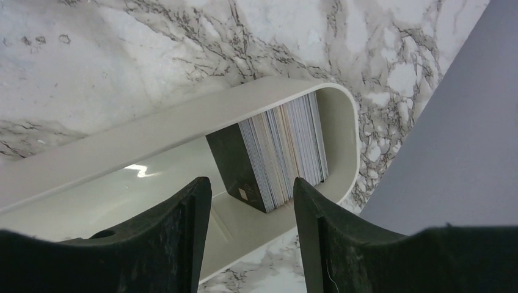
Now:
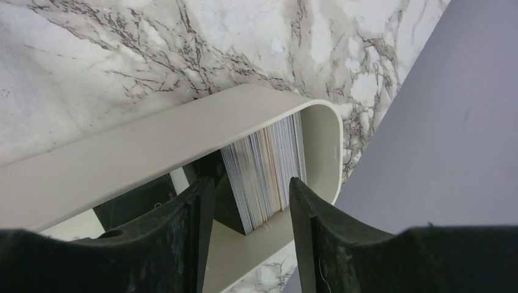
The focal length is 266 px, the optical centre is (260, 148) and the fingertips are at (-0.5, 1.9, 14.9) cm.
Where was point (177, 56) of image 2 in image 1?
[228, 46]
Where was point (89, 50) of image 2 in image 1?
[162, 42]
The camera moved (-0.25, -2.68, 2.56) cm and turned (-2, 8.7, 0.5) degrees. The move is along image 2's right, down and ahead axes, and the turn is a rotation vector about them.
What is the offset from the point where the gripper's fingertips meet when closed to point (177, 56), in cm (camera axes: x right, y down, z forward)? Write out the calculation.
Same point in image 1: (228, 46)
Lens distortion: small
Corrected for the turn = (228, 46) rotated by (2, -8.7, -0.5) degrees = (184, 32)
Shift in y = 32 − 56 = -24 px
Pixels from centre = 32 − 148 = -116 px
Depth = (focal length × move down − pixels from centre × move ahead) / shift = (266 × (-2.68) − (-116) × 2.56) / (-24) = (-712.88 − (-296.96)) / (-24) = -415.92 / (-24) = 17.3 cm
Right of the camera = (x − centre x) × depth / focal length = (177 − 260) × 17.3 / 266 = -5.4 cm
Down from the camera = (y − centre y) × depth / focal length = (56 − 148) × 17.3 / 266 = -6.0 cm
From the fingertips = (right, down, depth) − fingertips = (-5.4, -6.0, 17.3) − (-0.5, 1.9, 14.9) = (-4.9, -7.9, 2.4) cm
Between the fingers? no
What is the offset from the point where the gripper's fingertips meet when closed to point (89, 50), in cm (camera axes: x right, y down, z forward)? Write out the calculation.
Same point in image 1: (162, 42)
Lens distortion: small
Corrected for the turn = (162, 42) rotated by (2, -8.7, -0.5) degrees = (110, 24)
Shift in y = 24 − 50 = -26 px
Pixels from centre = 24 − 148 = -124 px
Depth = (focal length × move down − pixels from centre × move ahead) / shift = (266 × (-2.68) − (-124) × 2.56) / (-26) = (-712.88 − (-317.44)) / (-26) = -395.44 / (-26) = 15.2 cm
Right of the camera = (x − centre x) × depth / focal length = (89 − 260) × 15.2 / 266 = -9.8 cm
Down from the camera = (y − centre y) × depth / focal length = (50 − 148) × 15.2 / 266 = -5.6 cm
From the fingertips = (right, down, depth) − fingertips = (-9.8, -5.6, 15.2) − (-0.5, 1.9, 14.9) = (-9.3, -7.5, 0.3) cm
Between the fingers? no
